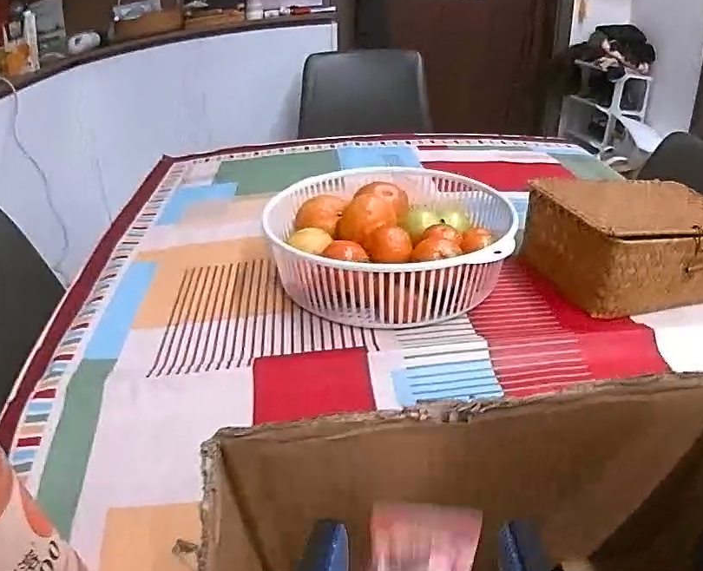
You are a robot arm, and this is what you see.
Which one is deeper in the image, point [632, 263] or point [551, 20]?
point [551, 20]
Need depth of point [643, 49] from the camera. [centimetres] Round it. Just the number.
181
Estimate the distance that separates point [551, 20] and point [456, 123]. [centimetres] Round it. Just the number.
67
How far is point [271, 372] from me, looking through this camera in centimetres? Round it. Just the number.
44
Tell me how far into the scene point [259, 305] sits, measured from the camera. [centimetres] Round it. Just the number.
53
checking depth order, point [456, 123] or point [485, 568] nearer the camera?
point [485, 568]
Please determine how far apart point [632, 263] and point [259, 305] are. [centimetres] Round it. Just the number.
37
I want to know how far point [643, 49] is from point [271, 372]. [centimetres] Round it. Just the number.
213
